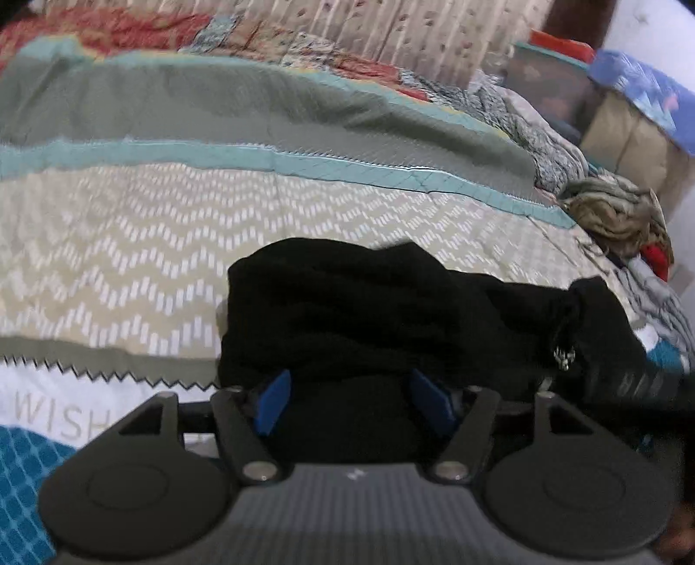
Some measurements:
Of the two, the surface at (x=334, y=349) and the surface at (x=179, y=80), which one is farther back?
That's the surface at (x=179, y=80).
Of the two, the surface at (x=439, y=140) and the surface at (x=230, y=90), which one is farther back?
That's the surface at (x=439, y=140).
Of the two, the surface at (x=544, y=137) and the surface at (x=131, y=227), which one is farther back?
That's the surface at (x=544, y=137).
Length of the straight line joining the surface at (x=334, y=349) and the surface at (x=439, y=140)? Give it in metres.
Roughly 0.600 m.
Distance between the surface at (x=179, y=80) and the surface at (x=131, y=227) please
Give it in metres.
Just about 0.405 m.
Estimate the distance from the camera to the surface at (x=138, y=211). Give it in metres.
0.212 m, roughly.
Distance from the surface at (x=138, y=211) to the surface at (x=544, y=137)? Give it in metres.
About 1.076 m, straight-line.
